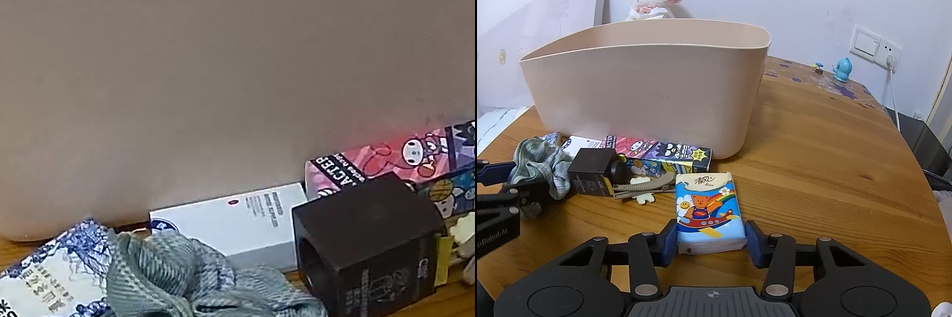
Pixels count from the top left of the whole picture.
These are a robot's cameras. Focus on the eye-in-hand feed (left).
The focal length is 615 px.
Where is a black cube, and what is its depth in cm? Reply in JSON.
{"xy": [373, 248], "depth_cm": 17.7}
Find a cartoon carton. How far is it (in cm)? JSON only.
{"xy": [446, 148], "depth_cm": 21.7}
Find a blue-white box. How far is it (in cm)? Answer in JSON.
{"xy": [35, 297], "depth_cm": 19.8}
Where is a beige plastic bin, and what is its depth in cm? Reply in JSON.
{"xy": [242, 34], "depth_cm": 18.7}
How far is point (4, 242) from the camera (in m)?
0.260
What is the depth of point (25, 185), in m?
0.221
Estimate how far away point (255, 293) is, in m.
0.153
